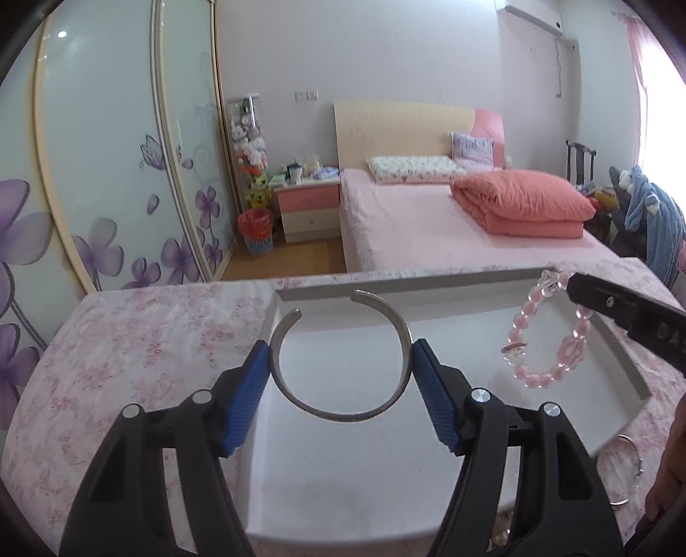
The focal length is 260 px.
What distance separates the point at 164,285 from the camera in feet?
3.519

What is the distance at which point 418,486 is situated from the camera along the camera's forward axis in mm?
122

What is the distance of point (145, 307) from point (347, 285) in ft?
0.916

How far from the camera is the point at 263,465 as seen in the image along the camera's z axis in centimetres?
13.8

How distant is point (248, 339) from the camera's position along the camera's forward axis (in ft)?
0.784

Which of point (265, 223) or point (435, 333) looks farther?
point (265, 223)

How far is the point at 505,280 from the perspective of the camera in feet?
0.825

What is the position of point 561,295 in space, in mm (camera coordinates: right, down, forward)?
(258, 19, 231)

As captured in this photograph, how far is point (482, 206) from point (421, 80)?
4.415 feet

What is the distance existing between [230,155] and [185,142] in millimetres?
643

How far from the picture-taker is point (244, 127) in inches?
62.14

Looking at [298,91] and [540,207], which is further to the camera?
[298,91]

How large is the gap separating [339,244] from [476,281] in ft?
5.560

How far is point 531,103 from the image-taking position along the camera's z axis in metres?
1.610

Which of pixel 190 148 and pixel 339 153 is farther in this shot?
pixel 339 153

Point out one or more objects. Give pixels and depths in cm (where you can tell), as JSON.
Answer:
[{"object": "silver cuff bangle", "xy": [339, 414]}, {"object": "floral-cloth tabletop", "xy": [129, 343], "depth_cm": 23.1}, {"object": "pink bead bracelet", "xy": [545, 339]}]

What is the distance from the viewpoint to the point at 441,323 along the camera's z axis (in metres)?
0.235

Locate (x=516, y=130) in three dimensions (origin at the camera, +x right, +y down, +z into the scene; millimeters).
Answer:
(1660, -1412, 1792)
